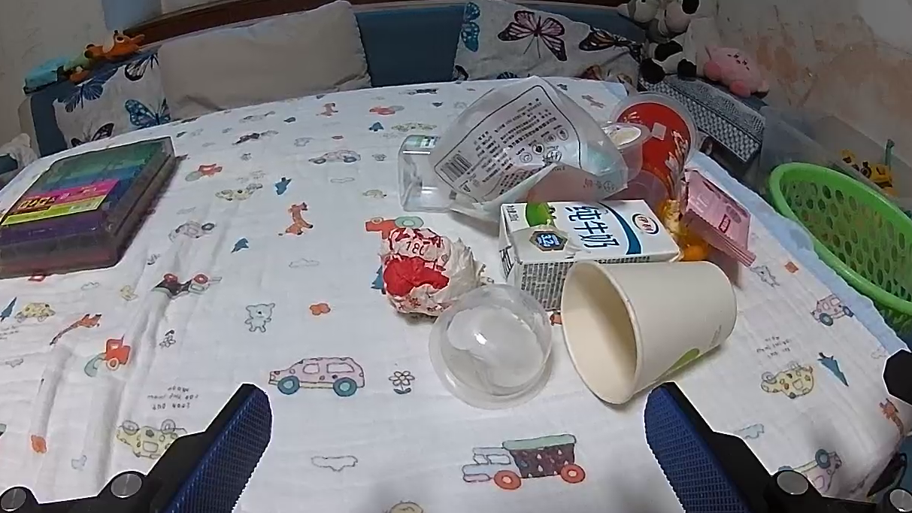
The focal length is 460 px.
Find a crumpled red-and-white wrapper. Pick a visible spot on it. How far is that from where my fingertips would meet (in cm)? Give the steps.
Where the fingertips would meet: pixel (452, 379), depth: about 13.1 cm
Crumpled red-and-white wrapper: pixel (424, 268), depth: about 25.5 cm
Ahead = object depth - fingertip depth = 25.5 - 13.1 = 12.4 cm
Right of the fingertips: about -1.6 cm
Down from the fingertips: about -2.9 cm
Distance = sqrt(ahead^2 + right^2 + down^2) = sqrt(12.4^2 + (-1.6)^2 + (-2.9)^2) = 12.8 cm
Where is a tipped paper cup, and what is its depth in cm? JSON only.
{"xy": [649, 329], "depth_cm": 19.9}
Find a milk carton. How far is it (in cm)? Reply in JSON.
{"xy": [583, 245], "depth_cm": 26.9}
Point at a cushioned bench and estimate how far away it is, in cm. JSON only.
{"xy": [406, 47], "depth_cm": 129.3}
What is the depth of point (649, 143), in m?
0.347
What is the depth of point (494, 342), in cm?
22.2
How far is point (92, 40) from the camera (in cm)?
110.4
